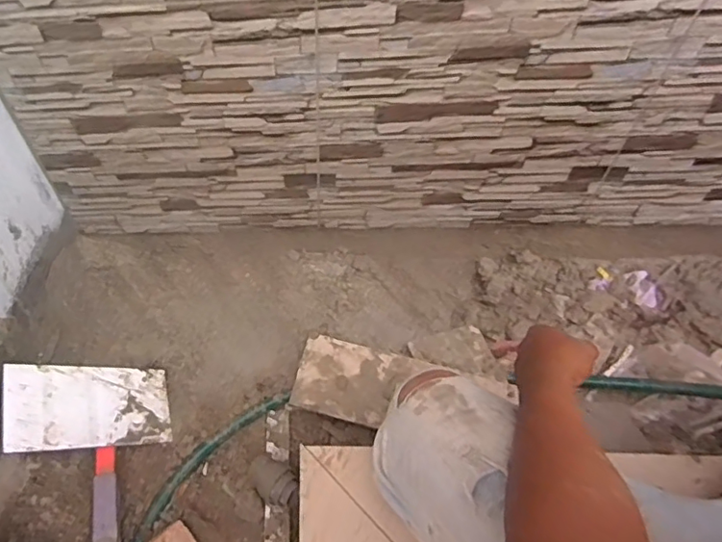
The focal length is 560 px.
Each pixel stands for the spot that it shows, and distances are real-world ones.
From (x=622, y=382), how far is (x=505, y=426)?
16.59 inches

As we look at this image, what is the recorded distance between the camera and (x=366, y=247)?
3.201ft

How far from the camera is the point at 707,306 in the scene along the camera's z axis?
1015mm

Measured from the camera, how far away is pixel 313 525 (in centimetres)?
63.9

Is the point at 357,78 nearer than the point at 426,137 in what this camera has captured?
Yes

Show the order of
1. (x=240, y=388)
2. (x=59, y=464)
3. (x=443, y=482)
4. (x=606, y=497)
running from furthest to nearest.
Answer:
(x=240, y=388), (x=59, y=464), (x=443, y=482), (x=606, y=497)

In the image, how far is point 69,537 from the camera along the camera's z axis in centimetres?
69.9

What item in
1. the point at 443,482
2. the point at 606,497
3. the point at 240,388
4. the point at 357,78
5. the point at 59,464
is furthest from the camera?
the point at 240,388

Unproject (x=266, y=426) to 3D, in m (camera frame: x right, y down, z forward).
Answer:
(-0.146, 0.233, 0.837)

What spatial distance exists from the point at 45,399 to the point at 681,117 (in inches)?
34.64

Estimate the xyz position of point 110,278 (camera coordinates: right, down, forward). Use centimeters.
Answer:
(-43.7, 1.3, 91.0)

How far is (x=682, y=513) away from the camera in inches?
20.44

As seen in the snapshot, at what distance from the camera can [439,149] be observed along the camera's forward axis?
0.770 meters

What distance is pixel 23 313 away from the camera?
2.300ft

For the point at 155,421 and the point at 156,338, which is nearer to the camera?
the point at 155,421

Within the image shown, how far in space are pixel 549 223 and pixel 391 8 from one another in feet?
1.485

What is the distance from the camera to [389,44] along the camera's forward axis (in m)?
0.631

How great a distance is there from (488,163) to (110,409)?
2.063ft

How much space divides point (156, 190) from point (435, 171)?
0.407 m

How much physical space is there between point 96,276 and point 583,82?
0.766 metres

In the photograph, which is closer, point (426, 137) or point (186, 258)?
point (426, 137)

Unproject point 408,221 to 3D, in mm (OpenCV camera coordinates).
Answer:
(66, -78, 886)

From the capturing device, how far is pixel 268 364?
0.884m
